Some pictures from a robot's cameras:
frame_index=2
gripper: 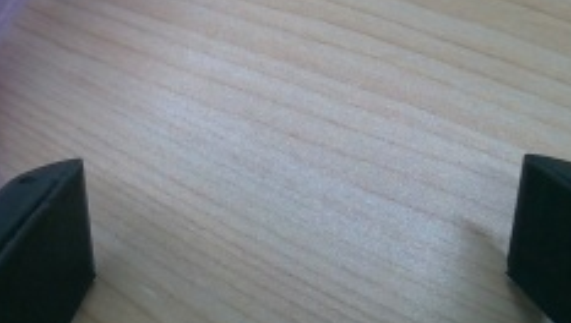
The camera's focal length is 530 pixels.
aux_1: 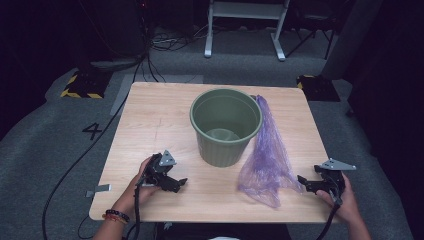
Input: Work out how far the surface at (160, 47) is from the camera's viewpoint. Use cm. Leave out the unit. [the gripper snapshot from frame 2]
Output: 13.2
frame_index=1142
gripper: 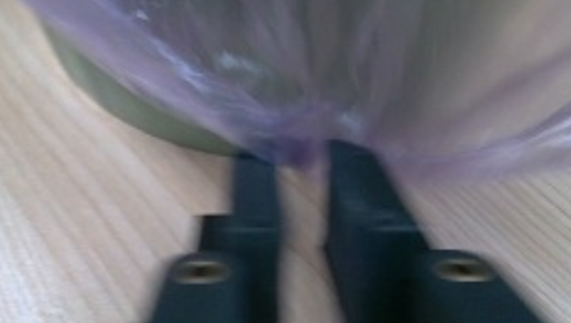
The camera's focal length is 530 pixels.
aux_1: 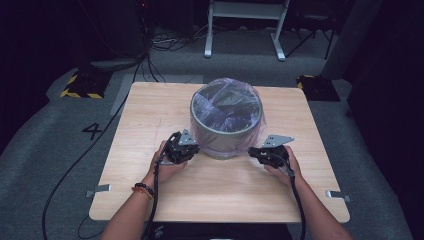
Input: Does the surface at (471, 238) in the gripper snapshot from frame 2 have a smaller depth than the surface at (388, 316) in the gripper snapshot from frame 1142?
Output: No
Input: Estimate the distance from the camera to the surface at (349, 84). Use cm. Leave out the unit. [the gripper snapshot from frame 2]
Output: 12.8
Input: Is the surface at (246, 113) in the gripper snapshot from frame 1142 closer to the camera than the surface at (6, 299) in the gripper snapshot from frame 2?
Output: No
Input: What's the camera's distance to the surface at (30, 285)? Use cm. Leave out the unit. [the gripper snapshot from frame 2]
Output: 7.0
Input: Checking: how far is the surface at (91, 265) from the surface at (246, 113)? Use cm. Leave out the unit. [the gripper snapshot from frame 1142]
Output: 5.6
